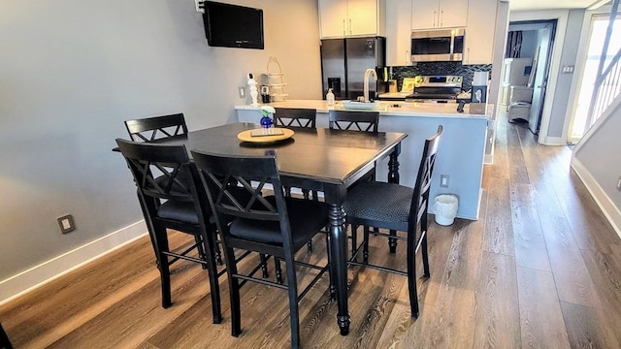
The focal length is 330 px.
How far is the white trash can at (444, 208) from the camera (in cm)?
277.7
